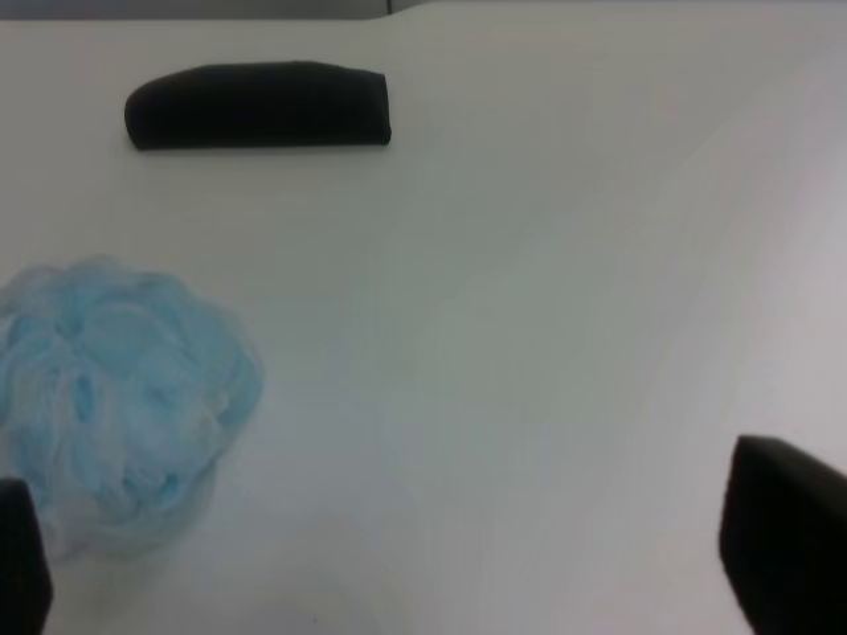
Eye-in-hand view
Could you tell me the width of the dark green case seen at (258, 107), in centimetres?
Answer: That'd be about 5.2 cm.
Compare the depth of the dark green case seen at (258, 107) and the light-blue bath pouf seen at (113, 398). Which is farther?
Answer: The dark green case is further.
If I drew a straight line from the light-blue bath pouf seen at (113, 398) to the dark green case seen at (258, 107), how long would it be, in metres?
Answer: Somewhere around 0.262 m.
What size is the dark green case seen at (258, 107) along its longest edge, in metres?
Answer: I make the dark green case seen at (258, 107) about 0.169 m.
